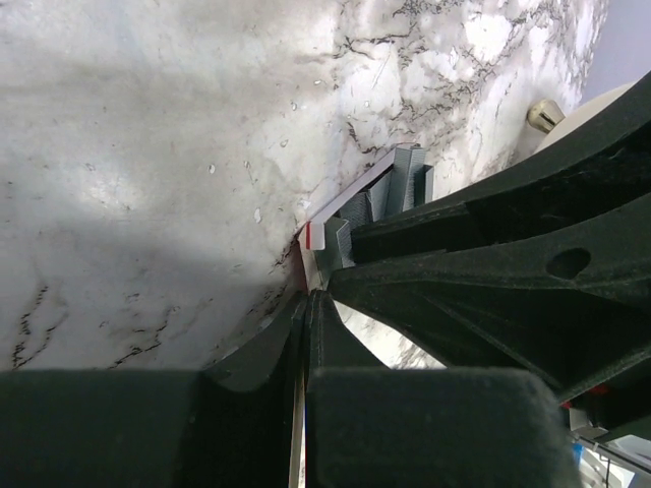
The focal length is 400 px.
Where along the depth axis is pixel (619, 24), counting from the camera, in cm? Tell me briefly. Approximately 54.1 cm.
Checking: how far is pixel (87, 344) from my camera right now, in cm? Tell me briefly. Its depth is about 9.2 cm.
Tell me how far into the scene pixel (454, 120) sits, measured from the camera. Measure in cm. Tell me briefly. 22.4 cm, roughly.
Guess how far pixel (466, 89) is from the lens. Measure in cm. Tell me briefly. About 22.6 cm from the camera.
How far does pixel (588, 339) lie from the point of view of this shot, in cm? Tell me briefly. The camera is 10.9 cm from pixel (588, 339).
